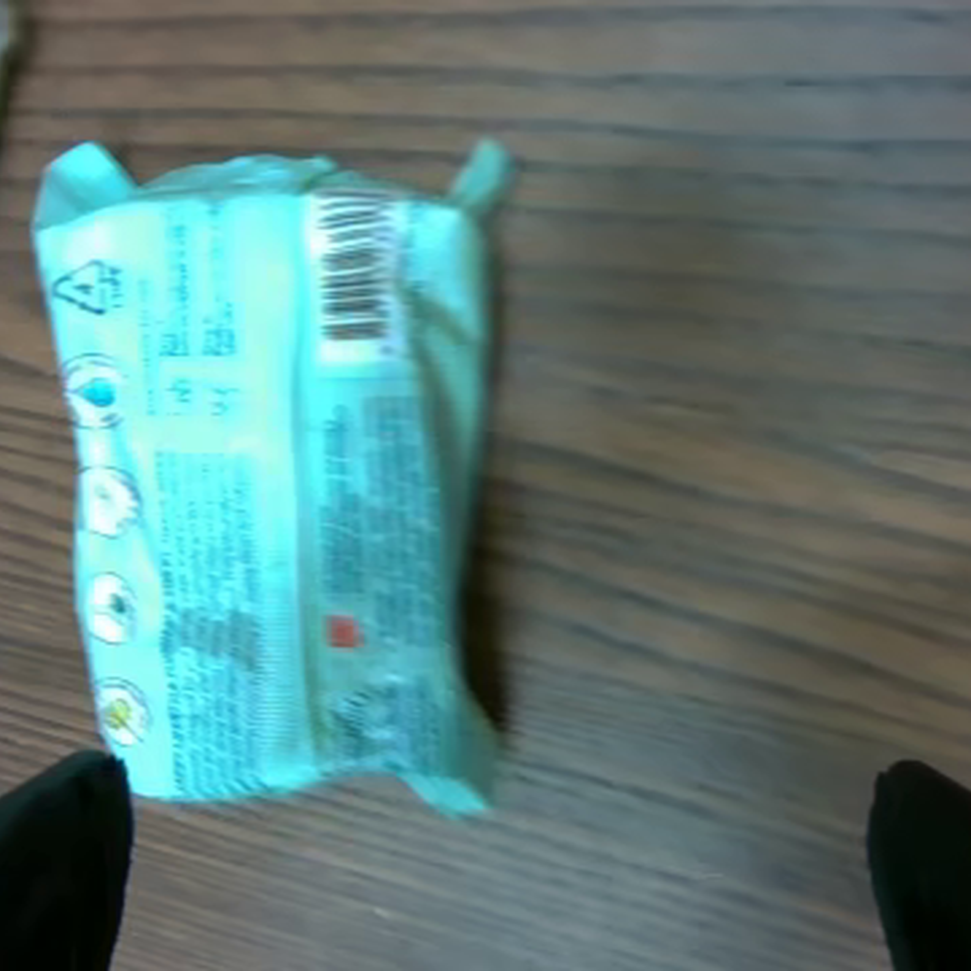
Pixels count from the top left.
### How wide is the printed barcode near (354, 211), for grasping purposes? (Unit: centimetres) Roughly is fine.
Approximately 1 centimetre.

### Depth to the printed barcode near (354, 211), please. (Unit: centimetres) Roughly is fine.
Approximately 14 centimetres.

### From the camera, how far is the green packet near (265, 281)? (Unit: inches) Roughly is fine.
Approximately 5 inches.

